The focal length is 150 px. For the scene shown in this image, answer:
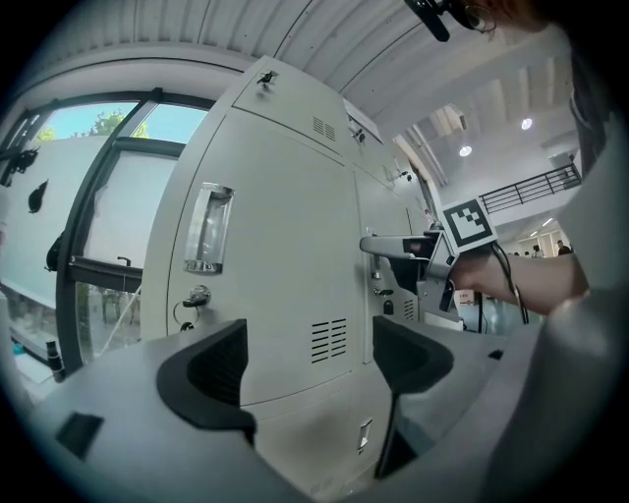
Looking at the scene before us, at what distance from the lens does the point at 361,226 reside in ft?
0.980

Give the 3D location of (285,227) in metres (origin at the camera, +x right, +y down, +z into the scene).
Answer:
(-0.038, -0.030, 0.204)

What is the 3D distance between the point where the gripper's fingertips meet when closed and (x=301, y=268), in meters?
0.101

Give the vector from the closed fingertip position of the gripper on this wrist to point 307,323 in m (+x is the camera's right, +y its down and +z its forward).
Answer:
(-0.016, 0.050, 0.082)

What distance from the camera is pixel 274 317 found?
0.171m

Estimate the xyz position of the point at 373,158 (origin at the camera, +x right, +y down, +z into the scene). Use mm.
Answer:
(202, -299, 427)

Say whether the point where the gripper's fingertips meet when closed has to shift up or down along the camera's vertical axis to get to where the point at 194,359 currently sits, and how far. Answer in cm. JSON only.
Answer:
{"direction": "up", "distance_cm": 1.6}

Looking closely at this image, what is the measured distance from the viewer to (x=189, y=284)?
0.127 metres

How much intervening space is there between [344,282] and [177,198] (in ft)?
0.864

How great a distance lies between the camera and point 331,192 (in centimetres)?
27.2

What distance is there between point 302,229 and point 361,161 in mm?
303

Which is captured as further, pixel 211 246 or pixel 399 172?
pixel 399 172

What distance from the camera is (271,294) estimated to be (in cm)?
17.5

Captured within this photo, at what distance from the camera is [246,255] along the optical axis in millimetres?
167

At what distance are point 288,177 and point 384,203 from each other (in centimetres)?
29.3

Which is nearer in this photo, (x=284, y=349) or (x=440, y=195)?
(x=284, y=349)

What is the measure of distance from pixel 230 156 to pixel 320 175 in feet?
0.525

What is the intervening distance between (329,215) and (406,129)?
1.904m

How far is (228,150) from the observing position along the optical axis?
17.4cm

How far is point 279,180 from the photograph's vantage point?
0.213 metres

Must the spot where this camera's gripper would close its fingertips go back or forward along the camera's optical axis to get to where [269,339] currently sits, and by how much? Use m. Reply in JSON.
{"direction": "forward", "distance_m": 0.051}

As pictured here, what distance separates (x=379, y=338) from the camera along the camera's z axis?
2.88 inches

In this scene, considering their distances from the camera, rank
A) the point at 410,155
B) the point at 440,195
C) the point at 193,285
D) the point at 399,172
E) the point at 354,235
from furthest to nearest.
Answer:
1. the point at 440,195
2. the point at 410,155
3. the point at 399,172
4. the point at 354,235
5. the point at 193,285

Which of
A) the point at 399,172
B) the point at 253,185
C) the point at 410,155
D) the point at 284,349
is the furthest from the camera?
the point at 410,155

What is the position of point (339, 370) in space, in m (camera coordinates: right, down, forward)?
(0.044, 0.202, 0.204)

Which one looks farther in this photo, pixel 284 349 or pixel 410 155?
pixel 410 155

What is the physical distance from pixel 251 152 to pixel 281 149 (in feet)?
0.188
